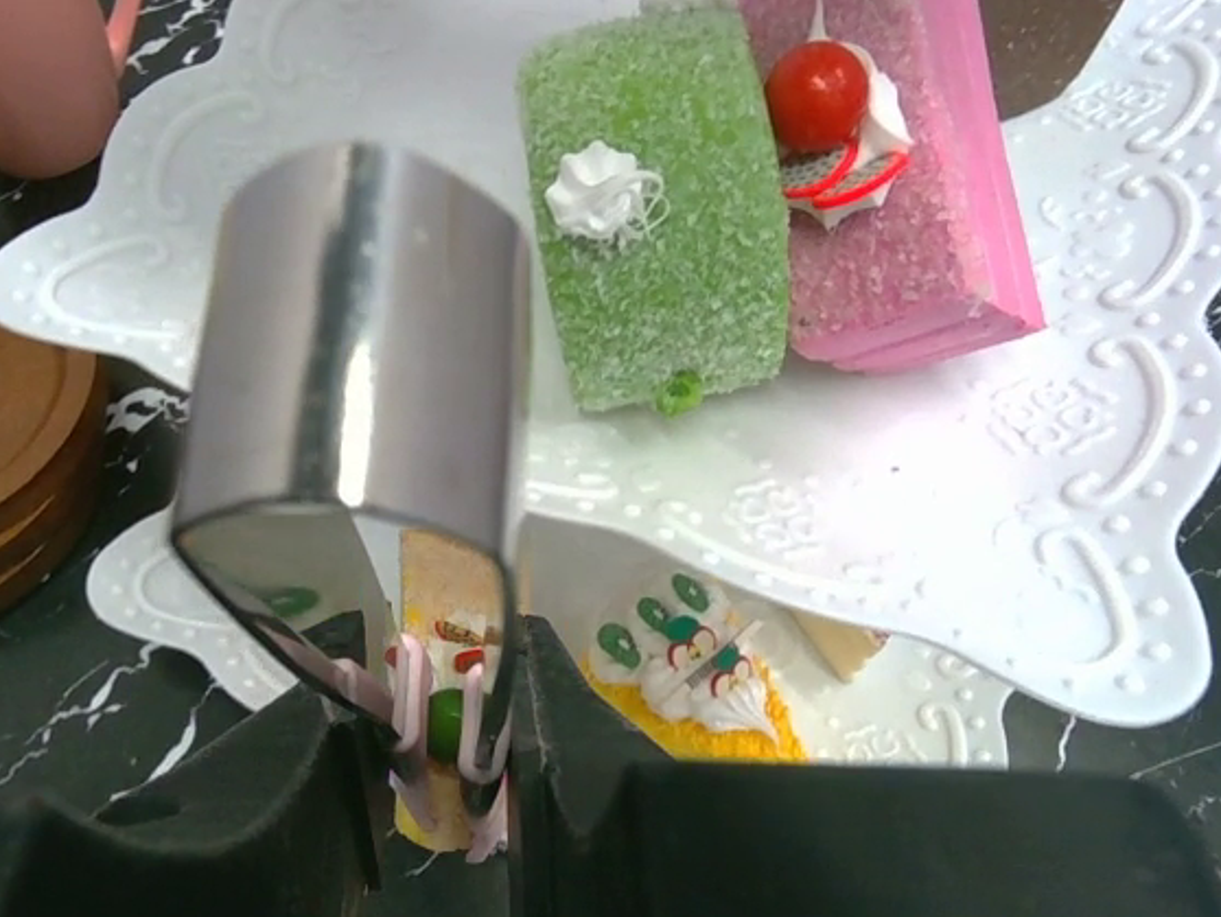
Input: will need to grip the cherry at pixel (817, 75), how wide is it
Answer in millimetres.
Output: 12 millimetres
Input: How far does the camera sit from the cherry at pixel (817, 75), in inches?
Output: 4.9 inches
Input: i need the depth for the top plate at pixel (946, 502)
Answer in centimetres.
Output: 14.3 centimetres
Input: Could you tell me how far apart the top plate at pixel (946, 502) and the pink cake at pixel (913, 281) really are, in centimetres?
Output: 3.5 centimetres
